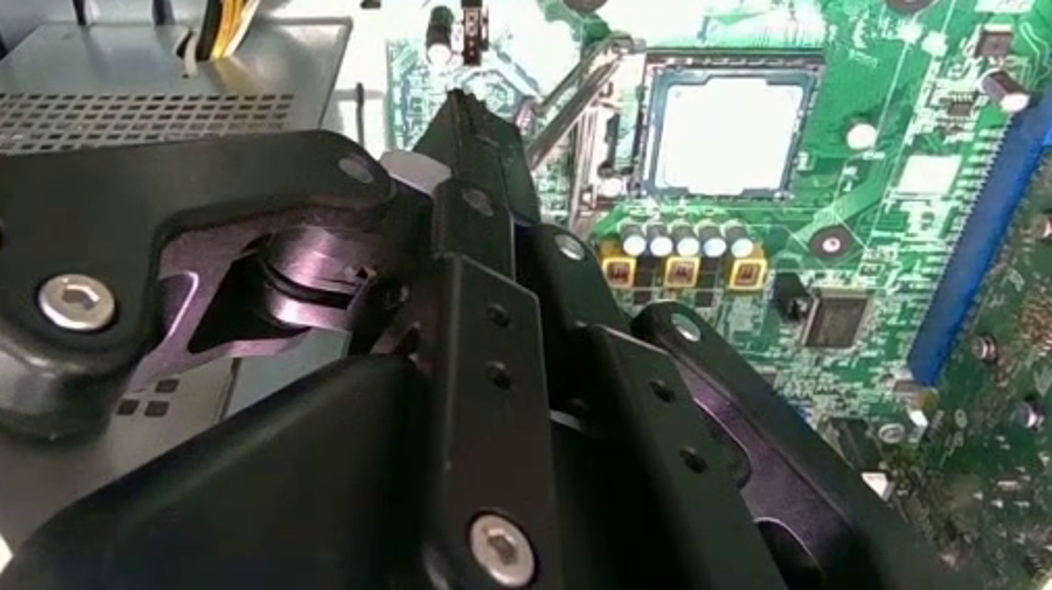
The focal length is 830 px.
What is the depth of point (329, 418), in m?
0.08
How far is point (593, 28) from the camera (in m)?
0.20
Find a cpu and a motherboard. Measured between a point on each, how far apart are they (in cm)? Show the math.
Cpu: pixel (730, 131), depth ≈ 20.9 cm
Motherboard: pixel (913, 63), depth ≈ 20.1 cm
Gap in the image plane ≈ 4.5 cm
Depth gap = 20.9 - 20.1 = 0.8 cm
Distance = sqrt(gap in the image plane^2 + depth gap^2) = sqrt(4.5^2 + 0.8^2) = 4.6 cm
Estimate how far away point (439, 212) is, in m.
0.12
